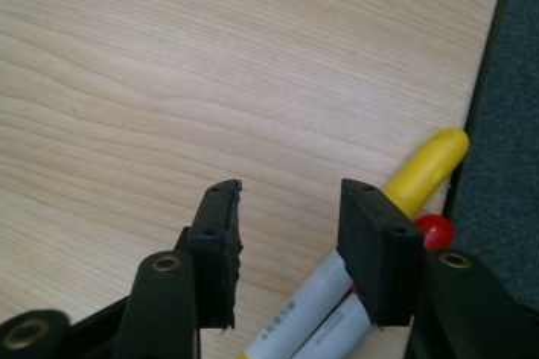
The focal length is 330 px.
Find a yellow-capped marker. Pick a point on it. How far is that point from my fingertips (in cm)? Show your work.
Where the fingertips would meet: pixel (287, 201), depth ≈ 11.2 cm
Yellow-capped marker: pixel (427, 168), depth ≈ 13.4 cm
Ahead = object depth − fingertip depth = 13.4 − 11.2 = 2.2 cm
Right of the fingertips ≈ 5.8 cm
Down from the fingertips ≈ -1.2 cm
Total distance = √(ahead² + right² + down²) = √(2.2² + 5.8² + (-1.2)²) = 6.3 cm
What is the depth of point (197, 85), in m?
0.166
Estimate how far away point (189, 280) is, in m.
0.064
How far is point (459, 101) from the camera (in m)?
0.156
